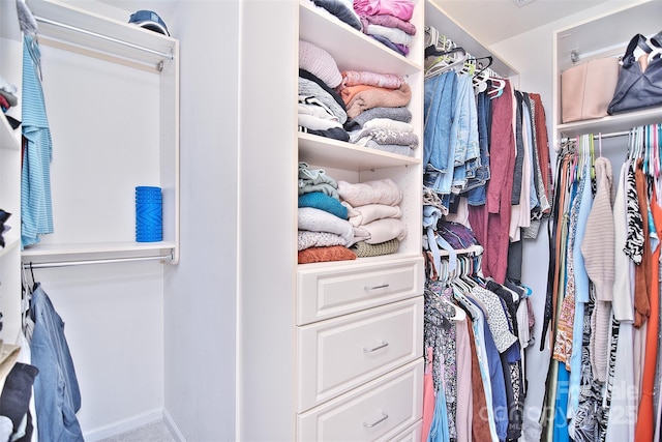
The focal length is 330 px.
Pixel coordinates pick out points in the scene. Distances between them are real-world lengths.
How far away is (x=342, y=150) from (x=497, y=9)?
1.42 metres

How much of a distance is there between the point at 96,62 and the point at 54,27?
0.23 m

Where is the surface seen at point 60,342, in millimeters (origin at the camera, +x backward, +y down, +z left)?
(-1342, 499, 1116)

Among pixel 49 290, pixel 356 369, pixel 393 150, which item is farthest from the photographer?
pixel 49 290

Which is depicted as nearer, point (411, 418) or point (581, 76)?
point (411, 418)

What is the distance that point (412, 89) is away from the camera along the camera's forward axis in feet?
4.42

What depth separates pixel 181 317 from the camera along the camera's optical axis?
1.63 metres

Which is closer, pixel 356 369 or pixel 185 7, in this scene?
pixel 356 369

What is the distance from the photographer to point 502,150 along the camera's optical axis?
156 cm

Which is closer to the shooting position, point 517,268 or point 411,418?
point 411,418

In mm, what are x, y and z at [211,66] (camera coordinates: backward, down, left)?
(-1354, -642, 497)

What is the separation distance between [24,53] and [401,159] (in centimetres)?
139

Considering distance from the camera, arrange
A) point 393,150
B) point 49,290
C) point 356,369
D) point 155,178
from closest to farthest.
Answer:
point 356,369 → point 393,150 → point 49,290 → point 155,178

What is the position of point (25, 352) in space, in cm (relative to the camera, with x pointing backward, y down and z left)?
(-100, 40, 94)

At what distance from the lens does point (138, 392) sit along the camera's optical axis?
1.79 metres

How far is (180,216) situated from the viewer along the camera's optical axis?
159cm

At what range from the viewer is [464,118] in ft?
4.76

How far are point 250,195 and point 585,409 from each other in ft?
5.79

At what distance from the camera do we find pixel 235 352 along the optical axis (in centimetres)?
121

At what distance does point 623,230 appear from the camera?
1.37 meters

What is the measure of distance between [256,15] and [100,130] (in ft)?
3.57

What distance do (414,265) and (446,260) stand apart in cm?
36

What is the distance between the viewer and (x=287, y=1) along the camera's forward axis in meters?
0.94
